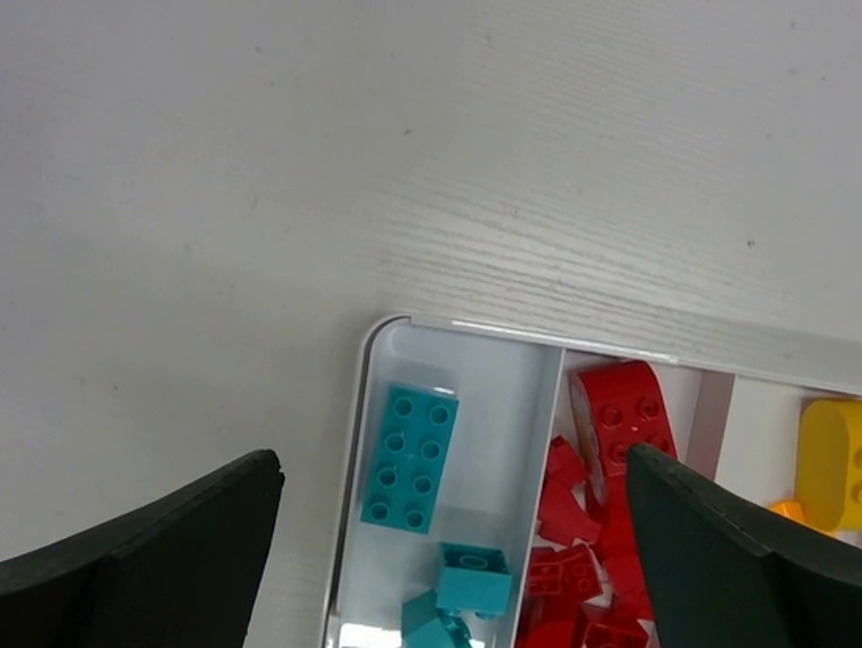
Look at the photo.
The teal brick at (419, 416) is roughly 3.1 centimetres across.
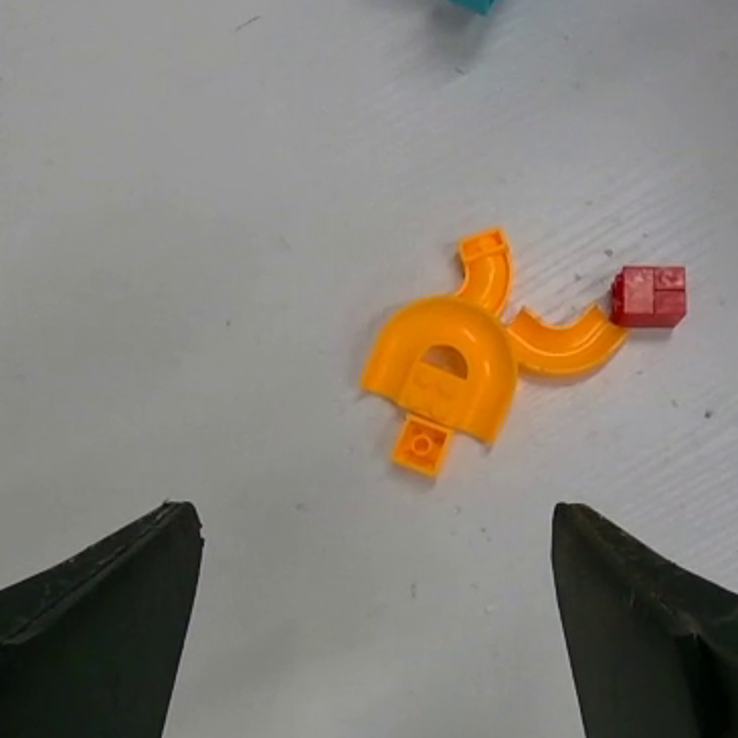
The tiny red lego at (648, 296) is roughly 2.3 centimetres across.
